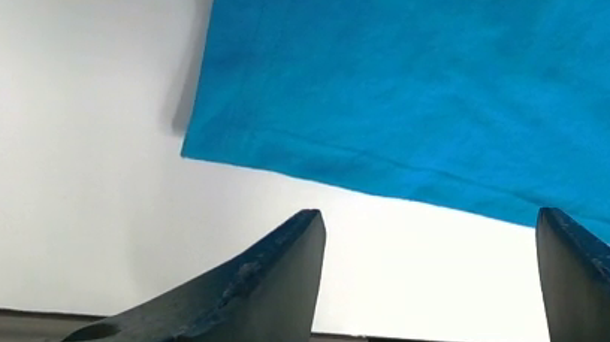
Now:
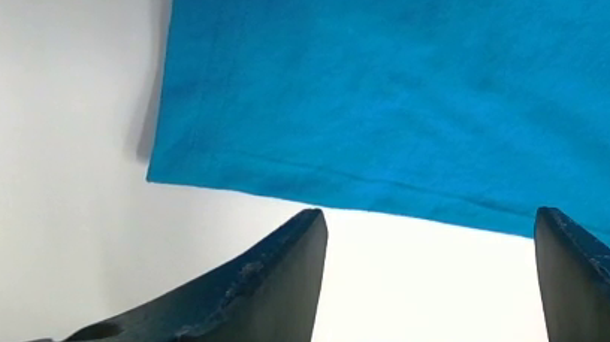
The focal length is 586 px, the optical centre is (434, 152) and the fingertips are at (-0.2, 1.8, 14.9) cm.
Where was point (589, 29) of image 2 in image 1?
out of view
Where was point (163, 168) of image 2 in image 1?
[199, 143]
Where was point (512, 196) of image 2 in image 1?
[563, 193]
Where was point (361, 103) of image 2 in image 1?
[413, 86]
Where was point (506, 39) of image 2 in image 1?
[578, 26]
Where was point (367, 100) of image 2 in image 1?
[420, 83]
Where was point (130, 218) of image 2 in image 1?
[163, 195]
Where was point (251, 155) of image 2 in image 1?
[292, 135]
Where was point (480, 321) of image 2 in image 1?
[513, 318]
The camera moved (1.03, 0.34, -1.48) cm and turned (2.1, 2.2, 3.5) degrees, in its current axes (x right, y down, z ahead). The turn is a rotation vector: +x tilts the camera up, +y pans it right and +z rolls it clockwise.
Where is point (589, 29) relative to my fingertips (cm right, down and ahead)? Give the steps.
Same point in image 1: out of view, so can't triangulate
Depth by eye: about 19.3 cm
Right of the camera = (x - centre x) * depth / focal length = (589 - 434) * 19.3 / 586 = 5.1 cm
Down from the camera = (y - centre y) * depth / focal length = (29 - 152) * 19.3 / 586 = -4.1 cm
From the fingertips = (right, down, depth) - fingertips = (5.1, -4.1, 19.3) - (-0.2, 1.8, 14.9) = (5.3, -5.9, 4.4) cm
Would the fingertips close on that exact spot? no
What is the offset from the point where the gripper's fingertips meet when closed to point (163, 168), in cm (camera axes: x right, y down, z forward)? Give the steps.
Same point in image 1: (199, 143)
Lens distortion: small
With the camera's turn undone = (199, 143) rotated by (-2.1, -2.2, -3.5) degrees = (173, 180)
Shift in y = 180 - 168 = 12 px
Pixels from centre = 180 - 152 = 28 px
Depth = (focal length * move down - pixels from centre * move ahead) / shift = (586 * 0.34 - 28 * (-1.48)) / 12 = (199.24 - (-41.44)) / 12 = 240.68 / 12 = 20.1 cm
Right of the camera = (x - centre x) * depth / focal length = (163 - 434) * 20.1 / 586 = -9.3 cm
Down from the camera = (y - centre y) * depth / focal length = (168 - 152) * 20.1 / 586 = 0.5 cm
From the fingertips = (right, down, depth) - fingertips = (-9.3, 0.5, 20.1) - (-0.2, 1.8, 14.9) = (-9.1, -1.3, 5.2) cm
Would the fingertips close on that exact spot? no
